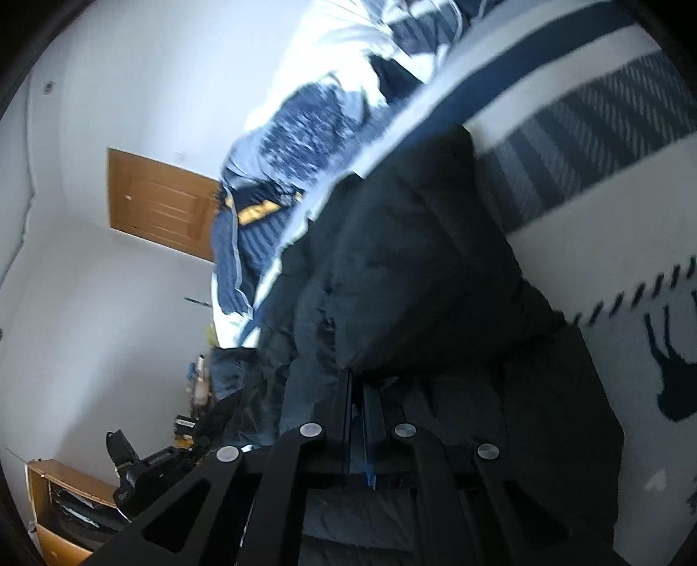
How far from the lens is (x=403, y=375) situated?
0.121 meters

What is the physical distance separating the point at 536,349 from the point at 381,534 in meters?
0.140

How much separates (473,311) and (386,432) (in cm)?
6.9

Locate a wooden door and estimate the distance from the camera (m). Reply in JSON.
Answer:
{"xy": [161, 204], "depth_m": 1.817}

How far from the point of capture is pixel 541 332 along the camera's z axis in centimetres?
10.2

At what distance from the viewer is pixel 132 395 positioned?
5.073 feet

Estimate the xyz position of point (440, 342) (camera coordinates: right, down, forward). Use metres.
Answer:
(0.039, 0.016, 0.115)

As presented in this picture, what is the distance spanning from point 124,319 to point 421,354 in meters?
2.609

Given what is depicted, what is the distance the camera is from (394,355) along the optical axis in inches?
4.59

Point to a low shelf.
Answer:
(56, 500)

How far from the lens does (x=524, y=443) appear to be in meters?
0.084

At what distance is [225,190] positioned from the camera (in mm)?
855

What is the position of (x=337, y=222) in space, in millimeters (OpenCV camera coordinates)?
(-19, -105, 320)

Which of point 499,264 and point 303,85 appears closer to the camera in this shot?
point 499,264

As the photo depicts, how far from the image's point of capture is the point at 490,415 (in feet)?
0.330

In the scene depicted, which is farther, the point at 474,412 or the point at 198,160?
the point at 198,160

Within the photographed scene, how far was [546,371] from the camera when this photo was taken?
0.307 ft

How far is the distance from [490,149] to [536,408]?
208mm

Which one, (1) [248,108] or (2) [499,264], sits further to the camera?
(1) [248,108]
